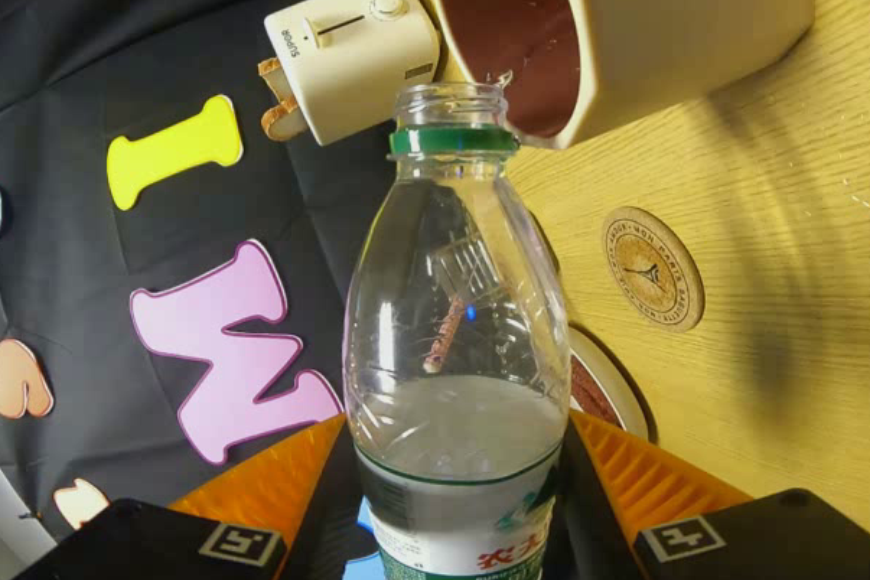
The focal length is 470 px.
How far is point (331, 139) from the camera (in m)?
0.538
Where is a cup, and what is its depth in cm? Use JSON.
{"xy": [641, 12], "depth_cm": 9.9}
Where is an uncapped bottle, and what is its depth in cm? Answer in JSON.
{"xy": [456, 365], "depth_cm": 10.3}
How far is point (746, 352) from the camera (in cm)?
26.0
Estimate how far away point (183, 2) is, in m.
0.760
